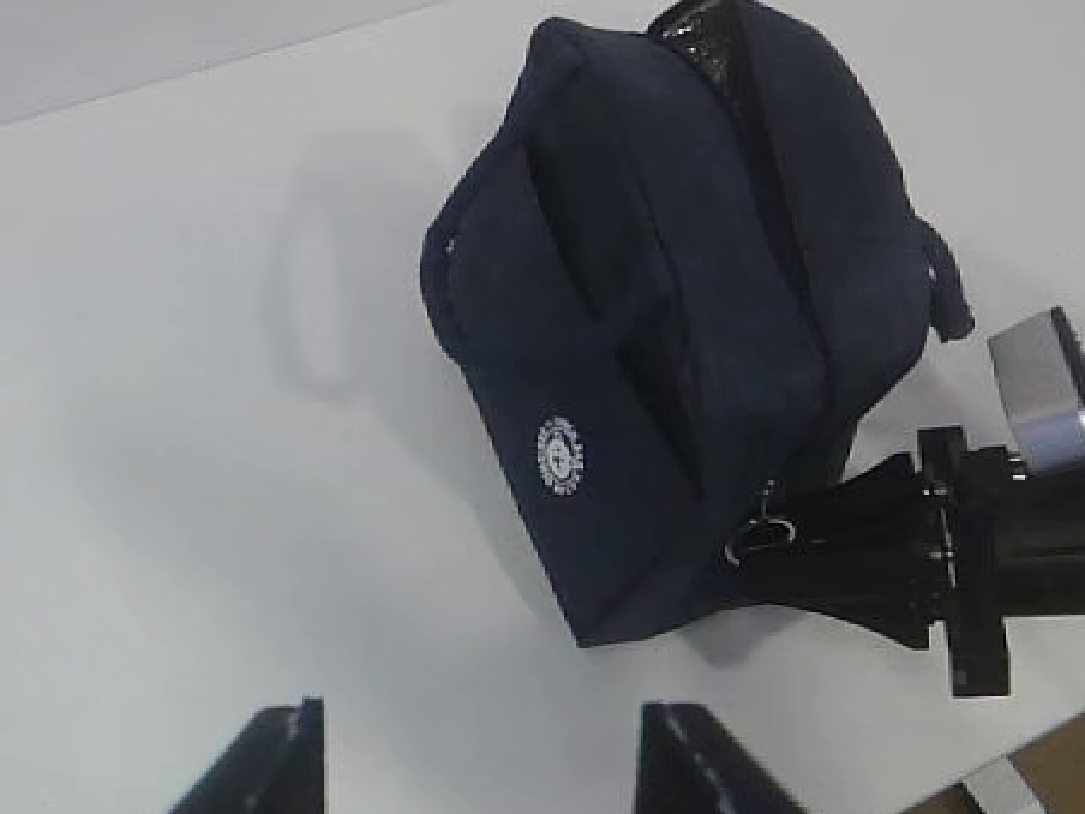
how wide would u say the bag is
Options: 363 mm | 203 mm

203 mm

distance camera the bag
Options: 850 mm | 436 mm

436 mm

